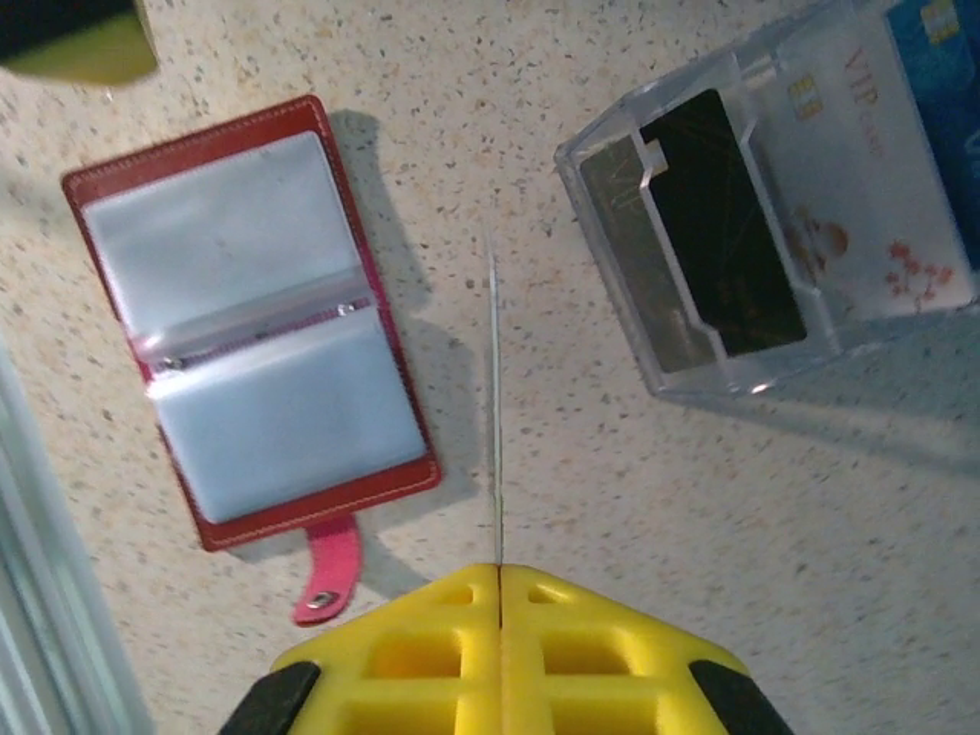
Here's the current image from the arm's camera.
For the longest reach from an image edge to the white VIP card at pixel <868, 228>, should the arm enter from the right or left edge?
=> Left.
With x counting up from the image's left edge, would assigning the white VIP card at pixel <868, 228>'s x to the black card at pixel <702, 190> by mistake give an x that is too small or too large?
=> Too large.
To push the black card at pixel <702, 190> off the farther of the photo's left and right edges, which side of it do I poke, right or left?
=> Right.
